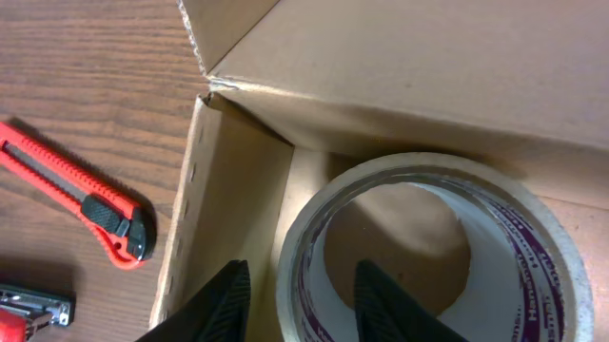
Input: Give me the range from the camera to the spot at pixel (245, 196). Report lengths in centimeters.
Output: Approx. 11.9 cm.
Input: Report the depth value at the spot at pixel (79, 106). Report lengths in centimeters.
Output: Approx. 20.9 cm.
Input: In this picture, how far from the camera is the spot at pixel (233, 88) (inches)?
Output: Approx. 3.3 in.
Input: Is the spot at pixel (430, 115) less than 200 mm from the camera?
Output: Yes.
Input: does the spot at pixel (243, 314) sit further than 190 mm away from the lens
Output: No.
